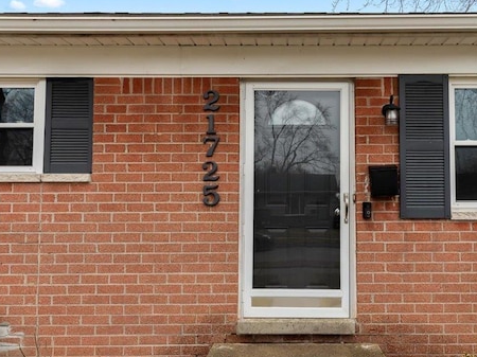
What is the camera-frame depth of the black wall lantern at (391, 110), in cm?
349.4
